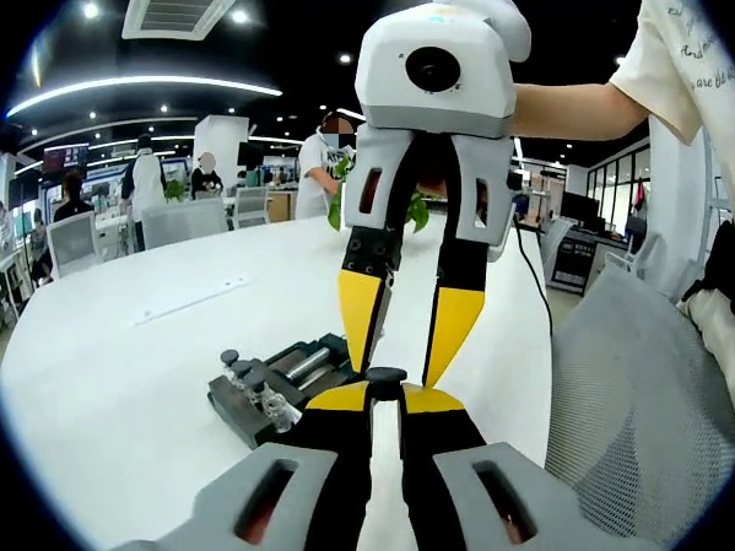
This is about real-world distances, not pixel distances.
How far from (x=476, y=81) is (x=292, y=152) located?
638.7 centimetres

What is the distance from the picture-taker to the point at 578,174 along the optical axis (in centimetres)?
408.7

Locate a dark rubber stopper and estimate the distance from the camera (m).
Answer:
[385,378], 0.115 m

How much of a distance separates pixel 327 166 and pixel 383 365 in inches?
57.49

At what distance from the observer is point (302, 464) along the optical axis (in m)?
0.051

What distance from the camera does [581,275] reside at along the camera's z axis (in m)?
2.112

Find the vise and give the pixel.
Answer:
[298, 371]

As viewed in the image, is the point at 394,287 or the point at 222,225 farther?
the point at 222,225

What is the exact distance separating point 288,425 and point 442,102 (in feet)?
0.785

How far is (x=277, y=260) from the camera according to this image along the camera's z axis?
69.2 centimetres

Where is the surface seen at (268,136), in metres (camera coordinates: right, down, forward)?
(-2.309, -3.145, 5.018)

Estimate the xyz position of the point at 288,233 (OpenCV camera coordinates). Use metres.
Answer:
(-0.330, -0.174, 1.045)

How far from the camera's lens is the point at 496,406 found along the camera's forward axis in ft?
0.760

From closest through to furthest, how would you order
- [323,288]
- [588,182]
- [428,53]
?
[428,53], [323,288], [588,182]

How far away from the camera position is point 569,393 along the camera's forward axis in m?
0.224

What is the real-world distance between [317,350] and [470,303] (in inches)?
8.86

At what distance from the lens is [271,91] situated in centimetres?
352.0

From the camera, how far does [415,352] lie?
0.334m

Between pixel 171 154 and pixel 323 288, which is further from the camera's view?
pixel 171 154
